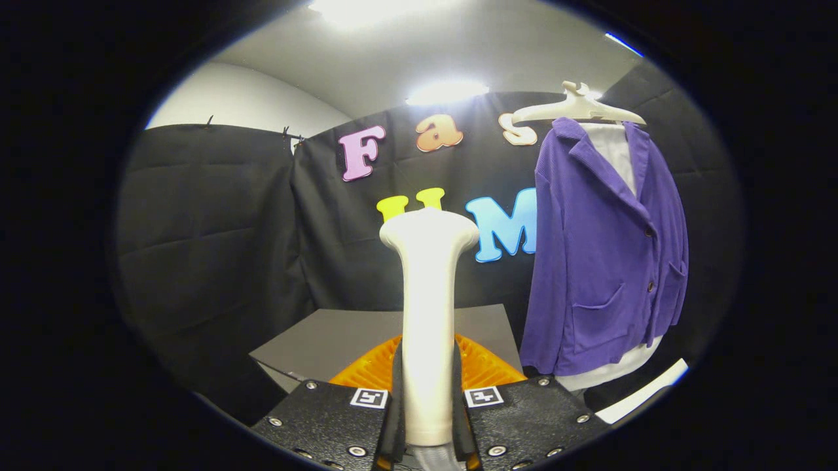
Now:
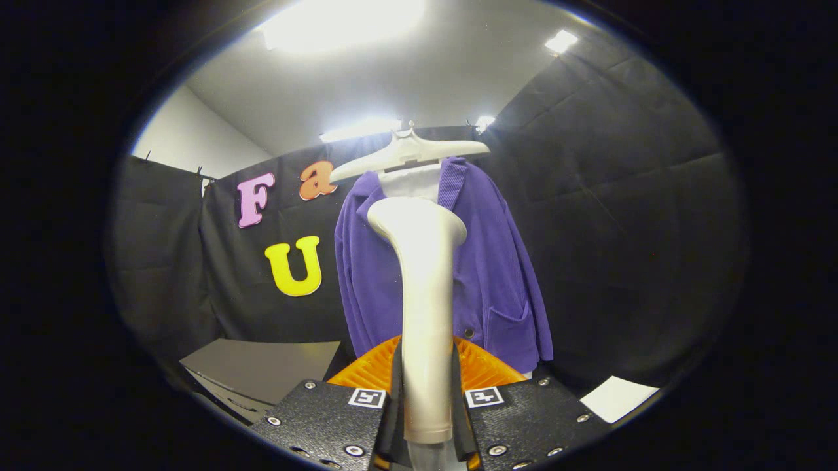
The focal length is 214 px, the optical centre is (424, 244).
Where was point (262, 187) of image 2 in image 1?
[370, 139]
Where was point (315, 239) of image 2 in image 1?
[440, 191]
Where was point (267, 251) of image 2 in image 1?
[379, 204]
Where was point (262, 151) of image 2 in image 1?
[344, 114]
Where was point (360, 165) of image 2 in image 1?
[547, 111]
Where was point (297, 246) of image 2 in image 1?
[417, 199]
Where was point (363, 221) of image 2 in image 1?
[576, 165]
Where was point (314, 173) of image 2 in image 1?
[432, 125]
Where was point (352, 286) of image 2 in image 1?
[564, 235]
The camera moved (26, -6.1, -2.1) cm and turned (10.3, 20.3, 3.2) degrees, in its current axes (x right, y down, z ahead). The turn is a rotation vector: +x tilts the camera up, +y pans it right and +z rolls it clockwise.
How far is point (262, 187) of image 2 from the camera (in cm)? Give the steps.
Match in image 1: (370, 139)
Lens distortion: too large to triangulate
Depth ~ 89.7 cm
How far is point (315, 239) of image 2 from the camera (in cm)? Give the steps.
Match in image 1: (440, 191)
Lens distortion: too large to triangulate
Depth ~ 93.7 cm
